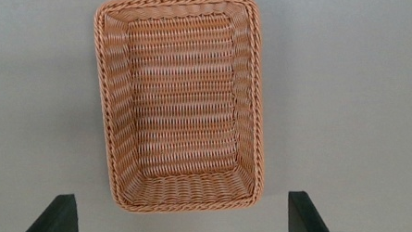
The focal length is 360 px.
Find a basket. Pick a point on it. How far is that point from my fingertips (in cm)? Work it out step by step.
Where the fingertips would meet: at (183, 198), depth ≈ 16.4 cm
Basket: at (179, 99), depth ≈ 59.7 cm
Ahead = object depth − fingertip depth = 59.7 − 16.4 = 43.3 cm
Right of the fingertips ≈ -3.4 cm
Down from the fingertips ≈ -0.8 cm
Distance = √(ahead² + right² + down²) = √(43.3² + (-3.4)² + (-0.8)²) = 43.4 cm
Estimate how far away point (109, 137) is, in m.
0.555
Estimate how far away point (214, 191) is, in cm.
59.3
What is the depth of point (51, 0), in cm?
57.2
